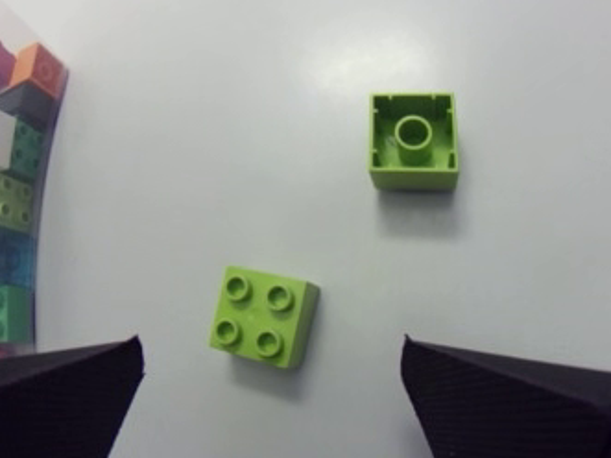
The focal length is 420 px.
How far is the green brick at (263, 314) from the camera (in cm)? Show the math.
Real size ≈ 3.0 cm
Endpoints: (253, 359), (273, 276)
Apparent size = √((273 − 253)² + (359 − 276)²) = 85 px
Depth = focal length × real size / apparent size = 420 × 3.0 / 85 = 14.8 cm
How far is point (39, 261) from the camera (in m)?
0.22
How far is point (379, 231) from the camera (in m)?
0.16
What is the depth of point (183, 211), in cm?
18.9
